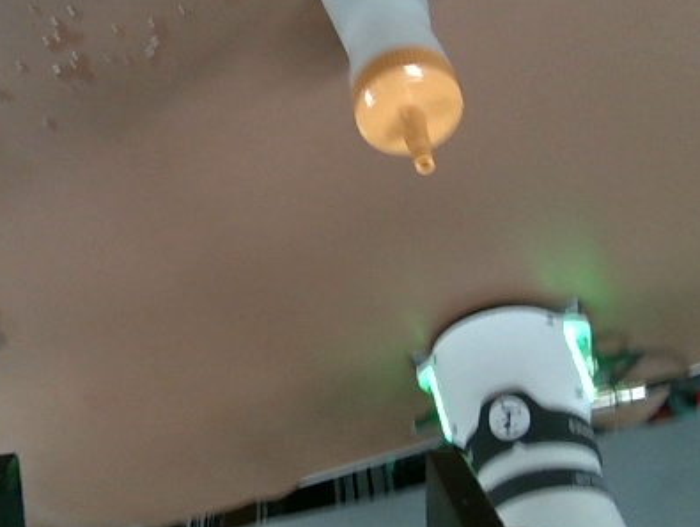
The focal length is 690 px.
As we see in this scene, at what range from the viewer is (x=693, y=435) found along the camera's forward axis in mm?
1401

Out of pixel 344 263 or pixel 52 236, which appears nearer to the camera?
pixel 52 236

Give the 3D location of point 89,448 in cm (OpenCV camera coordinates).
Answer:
(-33.7, 23.8, 87.2)

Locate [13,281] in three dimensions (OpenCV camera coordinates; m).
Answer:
(-0.323, 0.018, 0.628)

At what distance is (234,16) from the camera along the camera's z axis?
0.454m

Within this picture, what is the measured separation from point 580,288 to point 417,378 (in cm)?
21.0

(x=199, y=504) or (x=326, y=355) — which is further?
(x=199, y=504)

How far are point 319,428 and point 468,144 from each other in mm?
458

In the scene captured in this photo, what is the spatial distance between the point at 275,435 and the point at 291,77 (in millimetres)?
529

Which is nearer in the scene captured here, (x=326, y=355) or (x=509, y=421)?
(x=509, y=421)

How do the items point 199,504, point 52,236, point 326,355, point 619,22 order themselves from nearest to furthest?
point 619,22
point 52,236
point 326,355
point 199,504

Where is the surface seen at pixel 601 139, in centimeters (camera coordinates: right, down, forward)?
(20.2, -10.1, 57.3)

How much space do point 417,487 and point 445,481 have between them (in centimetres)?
155.0

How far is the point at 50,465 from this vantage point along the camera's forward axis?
2.952 feet

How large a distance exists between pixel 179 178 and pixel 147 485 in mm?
573

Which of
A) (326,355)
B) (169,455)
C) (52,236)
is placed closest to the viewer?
(52,236)

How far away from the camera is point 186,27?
45.6 cm

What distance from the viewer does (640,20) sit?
0.493 metres

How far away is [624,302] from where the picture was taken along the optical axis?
73.9cm

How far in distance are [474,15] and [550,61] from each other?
74mm

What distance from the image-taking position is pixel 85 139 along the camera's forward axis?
516 millimetres

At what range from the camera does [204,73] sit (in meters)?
0.485

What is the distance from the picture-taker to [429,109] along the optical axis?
33.6 centimetres
